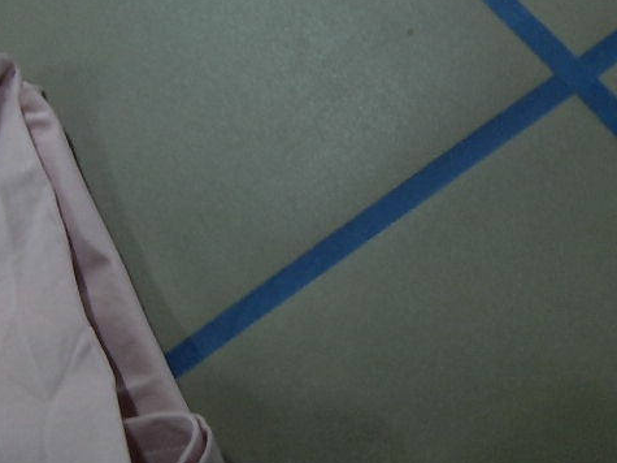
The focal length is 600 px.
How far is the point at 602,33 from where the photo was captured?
0.702 ft

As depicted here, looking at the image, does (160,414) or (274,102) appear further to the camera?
(274,102)

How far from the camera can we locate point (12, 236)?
0.230 m

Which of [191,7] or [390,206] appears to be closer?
[390,206]

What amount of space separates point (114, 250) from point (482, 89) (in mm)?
147

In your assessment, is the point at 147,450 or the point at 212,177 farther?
the point at 212,177

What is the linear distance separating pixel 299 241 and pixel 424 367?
0.060 m

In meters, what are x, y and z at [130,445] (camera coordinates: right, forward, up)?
(-0.058, 0.198, -0.070)

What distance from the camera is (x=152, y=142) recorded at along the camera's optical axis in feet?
0.773

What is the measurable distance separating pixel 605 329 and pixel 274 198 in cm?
11.8

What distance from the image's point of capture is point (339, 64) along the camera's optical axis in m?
0.229

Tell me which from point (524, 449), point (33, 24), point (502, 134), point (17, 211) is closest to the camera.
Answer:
point (524, 449)

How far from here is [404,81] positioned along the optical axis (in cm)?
22.3

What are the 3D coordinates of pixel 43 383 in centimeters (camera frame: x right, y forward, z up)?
(-9.1, 20.8, -5.2)

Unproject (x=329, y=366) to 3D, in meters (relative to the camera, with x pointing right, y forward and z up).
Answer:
(0.007, 0.202, -0.045)

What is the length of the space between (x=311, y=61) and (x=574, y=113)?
98 millimetres

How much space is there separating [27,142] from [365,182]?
0.135 m

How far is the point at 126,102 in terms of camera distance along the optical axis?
0.242 meters

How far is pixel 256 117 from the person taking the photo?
23.0 cm

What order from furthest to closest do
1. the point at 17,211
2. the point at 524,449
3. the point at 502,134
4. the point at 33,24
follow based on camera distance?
the point at 33,24, the point at 17,211, the point at 502,134, the point at 524,449

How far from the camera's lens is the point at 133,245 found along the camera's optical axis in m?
0.226

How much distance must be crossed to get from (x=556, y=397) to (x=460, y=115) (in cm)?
10.0

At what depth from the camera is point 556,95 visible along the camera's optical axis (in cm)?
21.1
